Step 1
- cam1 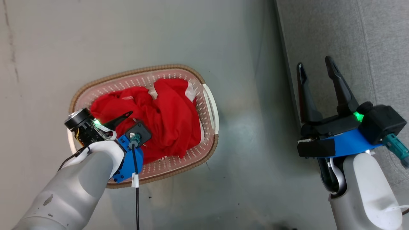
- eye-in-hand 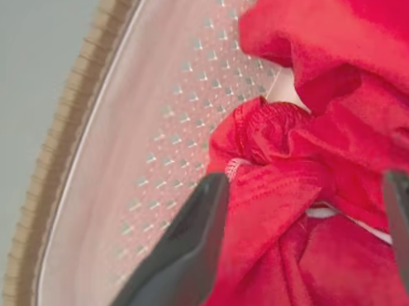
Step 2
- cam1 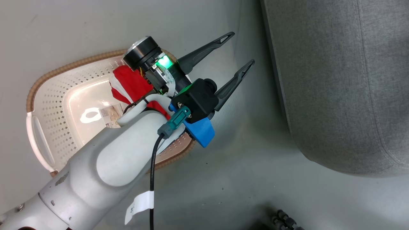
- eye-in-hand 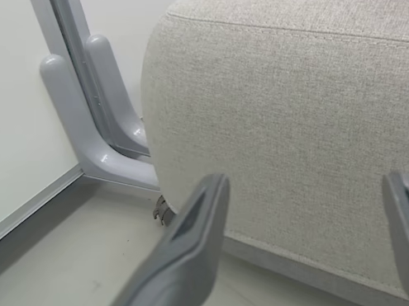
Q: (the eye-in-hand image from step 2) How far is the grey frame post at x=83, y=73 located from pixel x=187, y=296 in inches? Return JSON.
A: {"estimate_in": 24.4}
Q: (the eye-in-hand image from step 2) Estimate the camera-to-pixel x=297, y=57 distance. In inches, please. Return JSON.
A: {"estimate_in": 11.5}
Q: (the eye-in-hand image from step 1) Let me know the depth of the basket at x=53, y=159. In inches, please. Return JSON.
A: {"estimate_in": 7.6}
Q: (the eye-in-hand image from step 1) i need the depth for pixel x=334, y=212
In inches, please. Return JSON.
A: {"estimate_in": 8.1}
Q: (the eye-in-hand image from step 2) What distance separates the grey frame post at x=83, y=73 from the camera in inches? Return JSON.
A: {"estimate_in": 26.0}
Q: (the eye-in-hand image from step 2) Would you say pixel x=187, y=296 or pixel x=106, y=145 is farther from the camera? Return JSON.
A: {"estimate": "pixel x=106, y=145"}
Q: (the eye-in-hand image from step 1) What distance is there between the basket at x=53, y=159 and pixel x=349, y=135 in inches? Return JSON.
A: {"estimate_in": 5.1}
